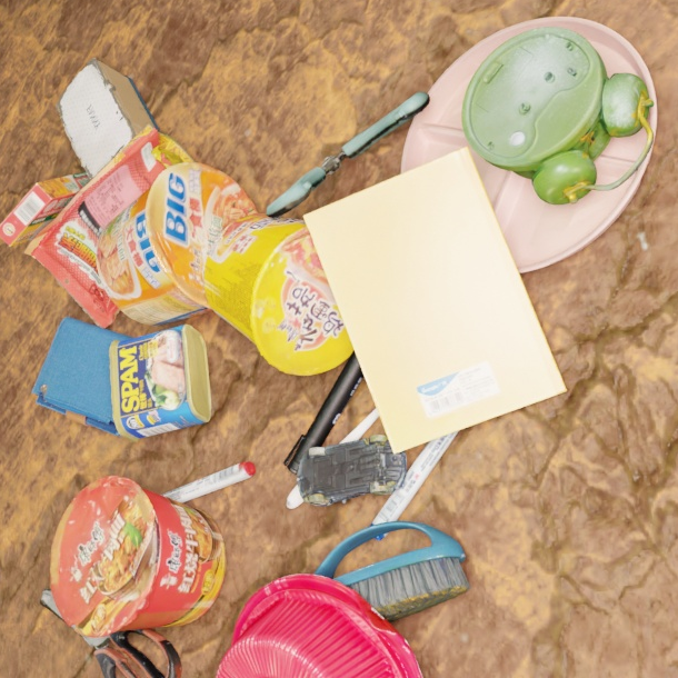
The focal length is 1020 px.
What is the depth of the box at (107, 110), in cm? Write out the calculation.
Edges: (67, 138), (134, 84)
True span across the view ≈ 10.1 cm
Span in pixels = √((134 − 67)² + (138 − 84)²) = 86 px
Depth = focal length × true span ÷ span in pixels = 1020 × 10.1 ÷ 86 = 119.8 cm
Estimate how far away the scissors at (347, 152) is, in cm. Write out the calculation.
Edges: (267, 215), (426, 93)
True span across the view ≈ 17.7 cm
Span in pixels = √((426 − 267)² + (215 − 93)²) = 200 px
Depth = focal length × true span ÷ span in pixels = 1020 × 17.7 ÷ 200 = 90.3 cm
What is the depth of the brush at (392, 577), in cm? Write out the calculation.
Edges: (315, 573), (465, 573)
True span across the view ≈ 11.7 cm
Span in pixels = 465 − 315 = 150 px
Depth = focal length × true span ÷ span in pixels = 1020 × 11.7 ÷ 150 = 79.6 cm
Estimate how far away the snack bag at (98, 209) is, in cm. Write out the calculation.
Edges: (149, 129), (149, 323)
True span across the view ≈ 21.3 cm
Span in pixels = 323 − 129 = 194 px
Depth = focal length × true span ÷ span in pixels = 1020 × 21.3 ÷ 194 = 112.0 cm
